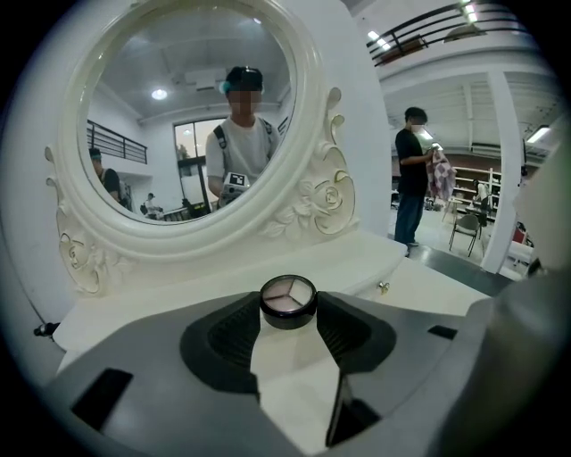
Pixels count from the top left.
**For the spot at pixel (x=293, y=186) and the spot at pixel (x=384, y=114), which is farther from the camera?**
the spot at pixel (x=384, y=114)

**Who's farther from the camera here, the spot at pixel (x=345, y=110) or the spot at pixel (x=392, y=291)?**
the spot at pixel (x=345, y=110)

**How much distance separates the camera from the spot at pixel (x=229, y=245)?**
0.206m

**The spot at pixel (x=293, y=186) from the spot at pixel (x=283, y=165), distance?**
0.037m

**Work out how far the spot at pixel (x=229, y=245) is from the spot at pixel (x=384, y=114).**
0.650m

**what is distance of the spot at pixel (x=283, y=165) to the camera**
0.200m

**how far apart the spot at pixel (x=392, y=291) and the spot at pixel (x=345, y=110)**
0.446m

